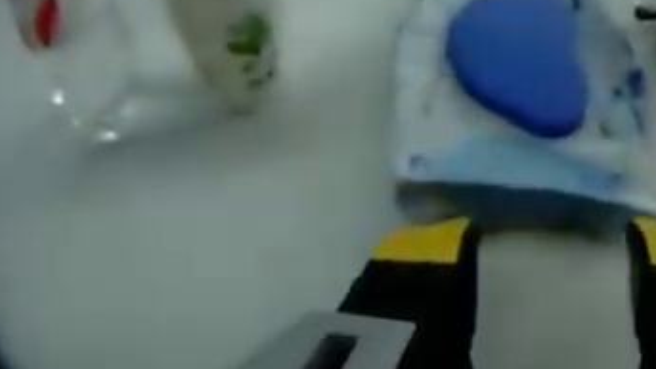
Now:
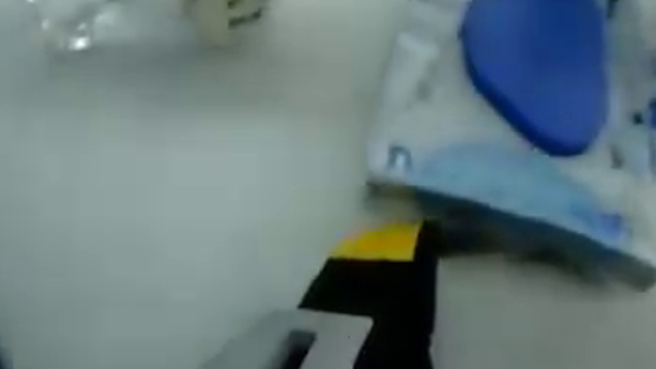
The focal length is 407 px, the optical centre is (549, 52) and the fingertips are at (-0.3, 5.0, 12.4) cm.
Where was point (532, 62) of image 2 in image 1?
[516, 64]
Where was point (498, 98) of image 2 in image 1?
[491, 101]
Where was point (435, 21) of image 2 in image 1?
[423, 49]
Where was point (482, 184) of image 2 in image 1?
[494, 170]
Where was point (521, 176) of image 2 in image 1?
[525, 159]
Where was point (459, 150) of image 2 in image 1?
[468, 148]
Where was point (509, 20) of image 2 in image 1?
[488, 33]
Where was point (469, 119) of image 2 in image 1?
[470, 122]
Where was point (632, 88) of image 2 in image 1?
[608, 68]
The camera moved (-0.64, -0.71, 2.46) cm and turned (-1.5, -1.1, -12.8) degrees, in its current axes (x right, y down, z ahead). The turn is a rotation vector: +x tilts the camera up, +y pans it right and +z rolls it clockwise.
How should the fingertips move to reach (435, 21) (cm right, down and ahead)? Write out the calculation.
In image 1: (423, 49)
Lens distortion: too large to triangulate
Depth ~ 16.5 cm
Right of the camera ~ -4.8 cm
Down from the camera ~ -1.3 cm
Offset = (right, down, depth) - fingertips = (-4.8, -1.3, 16.5) - (-0.3, 5.0, 12.4) = (-4.5, -6.3, 4.1) cm
Is that point where the fingertips would close? no
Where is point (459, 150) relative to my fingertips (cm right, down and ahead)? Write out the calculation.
In image 1: (468, 148)
Lens distortion: small
Corrected for the turn = (468, 148) rotated by (1.5, 1.1, 12.8) degrees = (459, 117)
Shift in y = 117 - 150 = -33 px
Pixels from centre = 117 - 52 = 65 px
Depth = (focal length * move down - pixels from centre * move ahead) / shift = (407 * (-0.71) - 65 * 2.46) / (-33) = (-288.97 - 159.9) / (-33) = -448.87 / (-33) = 13.6 cm
Right of the camera ~ -3.1 cm
Down from the camera ~ 3.4 cm
Offset = (right, down, depth) - fingertips = (-3.1, 3.4, 13.6) - (-0.3, 5.0, 12.4) = (-2.8, -1.6, 1.2) cm
Is that point where the fingertips would close? maybe
